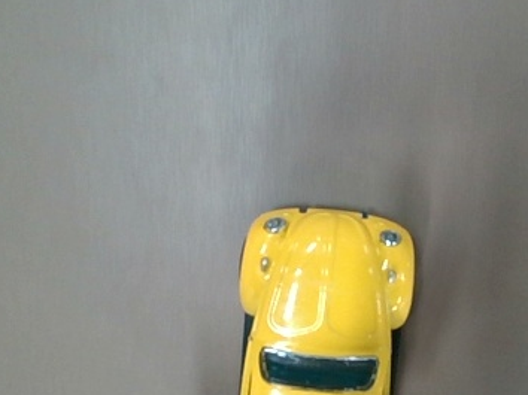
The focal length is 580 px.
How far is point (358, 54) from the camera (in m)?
0.16
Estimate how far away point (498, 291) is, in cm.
17.2
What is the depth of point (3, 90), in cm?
16.9
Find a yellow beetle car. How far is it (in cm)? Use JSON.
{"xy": [325, 272], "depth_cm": 14.4}
